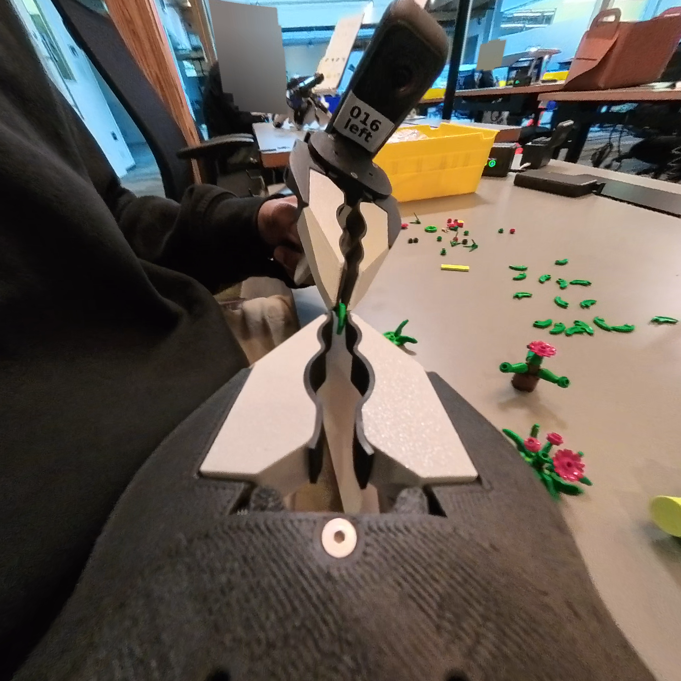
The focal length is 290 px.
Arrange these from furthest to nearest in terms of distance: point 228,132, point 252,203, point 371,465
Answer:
point 228,132 → point 252,203 → point 371,465

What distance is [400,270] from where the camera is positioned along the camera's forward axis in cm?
35.7

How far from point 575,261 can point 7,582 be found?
0.49 meters

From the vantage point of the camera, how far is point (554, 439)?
0.15 meters

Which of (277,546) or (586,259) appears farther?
(586,259)

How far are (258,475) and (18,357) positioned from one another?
138 mm

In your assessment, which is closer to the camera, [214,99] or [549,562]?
[549,562]

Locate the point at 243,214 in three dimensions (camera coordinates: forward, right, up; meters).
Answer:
(0.282, -0.096, 0.125)

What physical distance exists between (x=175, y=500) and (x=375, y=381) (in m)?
0.06

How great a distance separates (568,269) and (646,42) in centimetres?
234.2

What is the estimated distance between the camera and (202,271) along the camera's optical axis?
318 mm

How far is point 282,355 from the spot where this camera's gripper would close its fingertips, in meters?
0.06

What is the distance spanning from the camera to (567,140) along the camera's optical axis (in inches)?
78.68

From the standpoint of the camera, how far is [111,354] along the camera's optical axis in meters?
0.16

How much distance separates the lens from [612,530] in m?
0.14

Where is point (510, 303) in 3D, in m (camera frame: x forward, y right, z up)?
(0.291, 0.173, 0.038)

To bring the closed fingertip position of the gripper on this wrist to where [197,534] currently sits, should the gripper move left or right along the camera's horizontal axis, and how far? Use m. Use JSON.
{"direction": "left", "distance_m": 0.025}

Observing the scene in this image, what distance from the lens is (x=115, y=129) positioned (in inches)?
177.72

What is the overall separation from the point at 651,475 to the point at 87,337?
1.053 feet

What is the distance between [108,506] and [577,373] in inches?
11.58

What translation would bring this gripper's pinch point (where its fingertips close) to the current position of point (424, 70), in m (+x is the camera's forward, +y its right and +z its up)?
(0.023, 0.051, 0.152)

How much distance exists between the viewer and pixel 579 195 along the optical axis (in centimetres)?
52.1

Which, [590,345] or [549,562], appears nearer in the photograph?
[549,562]

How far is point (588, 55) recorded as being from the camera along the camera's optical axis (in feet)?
5.40

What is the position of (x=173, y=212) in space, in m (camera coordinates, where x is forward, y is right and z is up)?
(0.307, -0.180, 0.138)

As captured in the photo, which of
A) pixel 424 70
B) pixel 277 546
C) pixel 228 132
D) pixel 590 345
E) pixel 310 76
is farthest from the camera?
pixel 228 132

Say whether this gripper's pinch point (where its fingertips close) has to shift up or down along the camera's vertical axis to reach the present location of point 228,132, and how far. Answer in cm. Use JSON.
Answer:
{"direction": "up", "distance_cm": 145.4}
